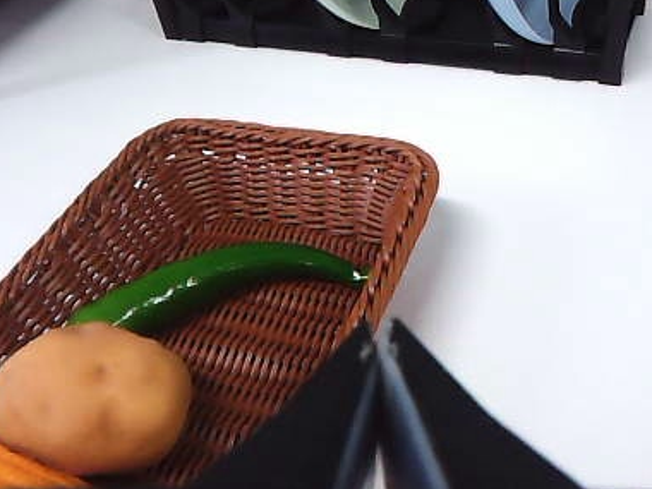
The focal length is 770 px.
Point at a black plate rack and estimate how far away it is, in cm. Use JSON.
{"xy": [239, 0], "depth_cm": 69.3}
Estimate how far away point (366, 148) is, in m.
0.438
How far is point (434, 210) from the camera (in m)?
0.492
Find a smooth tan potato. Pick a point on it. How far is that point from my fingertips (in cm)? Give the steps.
Where the fingertips would meet: pixel (387, 377), depth ≈ 12.3 cm
Smooth tan potato: pixel (95, 398), depth ≈ 32.4 cm
Forward = object depth - fingertip depth = 32.4 - 12.3 = 20.1 cm
Right of the fingertips ≈ -12.0 cm
Down from the fingertips ≈ 5.7 cm
Total distance = √(forward² + right² + down²) = √(20.1² + (-12.0)² + 5.7²) = 24.1 cm
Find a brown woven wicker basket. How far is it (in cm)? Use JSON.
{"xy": [198, 186], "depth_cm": 48.5}
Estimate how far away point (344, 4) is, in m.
0.612
